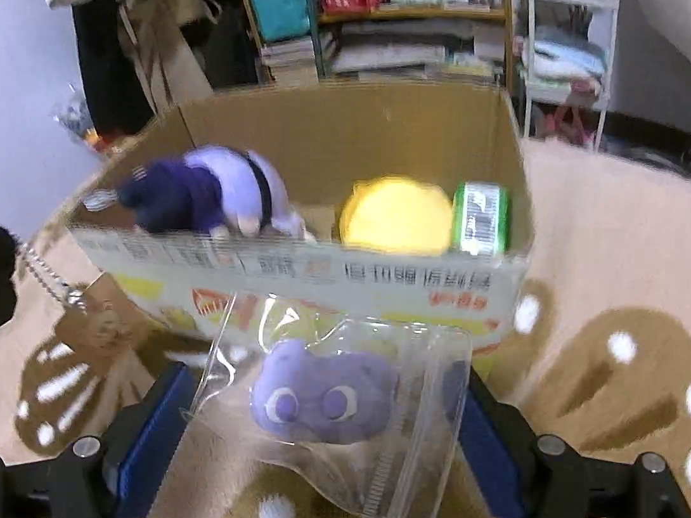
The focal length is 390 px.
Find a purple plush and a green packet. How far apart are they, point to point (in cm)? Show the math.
Purple plush: pixel (304, 396), depth ≈ 10.0 cm
Green packet: pixel (480, 207), depth ≈ 17.9 cm
Difference in the image plane ≈ 10.4 cm
Depth difference = 17.9 − 10.0 = 7.9 cm
Straight-line distance = √(difference in the image plane² + depth difference²) = √(10.4² + 7.9²) = 13.1 cm
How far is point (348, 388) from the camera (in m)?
0.100
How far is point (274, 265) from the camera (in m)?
0.161
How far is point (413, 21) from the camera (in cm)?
84.7
